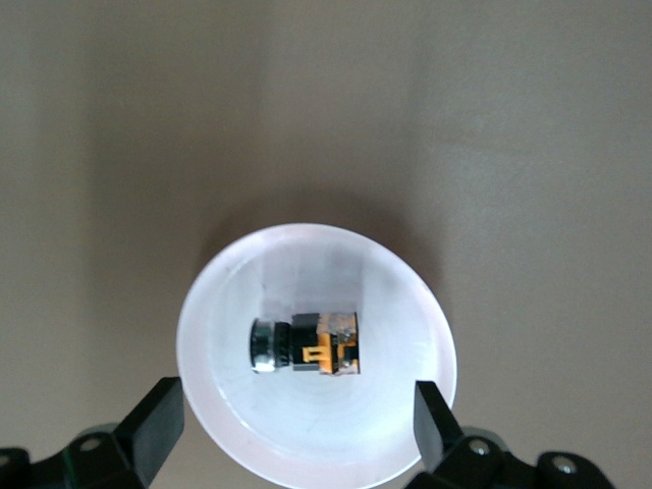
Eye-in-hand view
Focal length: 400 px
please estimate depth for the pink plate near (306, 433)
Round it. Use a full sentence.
The range from the camera to the pink plate near (306, 433) is 28 centimetres.
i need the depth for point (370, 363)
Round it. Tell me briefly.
Point (370, 363) lies at roughly 26 centimetres from the camera.
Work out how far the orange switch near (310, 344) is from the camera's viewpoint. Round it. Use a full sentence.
Looking through the camera, the orange switch near (310, 344) is about 23 centimetres away.
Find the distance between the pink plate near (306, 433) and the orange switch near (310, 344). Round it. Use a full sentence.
The Euclidean distance from the pink plate near (306, 433) to the orange switch near (310, 344) measures 9 centimetres.
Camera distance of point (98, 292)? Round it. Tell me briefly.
Measured from the camera, point (98, 292) is 30 centimetres away.
